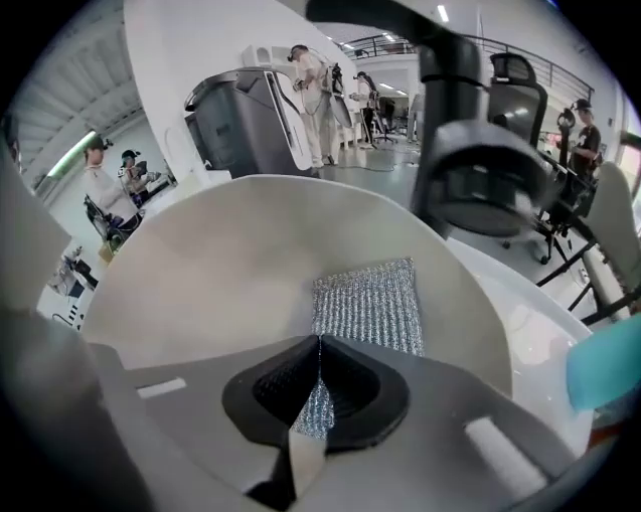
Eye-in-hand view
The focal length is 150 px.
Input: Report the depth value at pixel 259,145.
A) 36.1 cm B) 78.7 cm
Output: B
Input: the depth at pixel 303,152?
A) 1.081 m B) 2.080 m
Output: A
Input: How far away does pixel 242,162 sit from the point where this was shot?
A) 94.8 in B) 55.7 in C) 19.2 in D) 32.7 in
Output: D
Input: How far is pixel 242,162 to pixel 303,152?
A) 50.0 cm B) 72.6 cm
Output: A
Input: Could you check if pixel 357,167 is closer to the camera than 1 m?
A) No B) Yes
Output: A
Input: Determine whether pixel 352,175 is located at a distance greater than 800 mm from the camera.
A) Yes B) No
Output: A
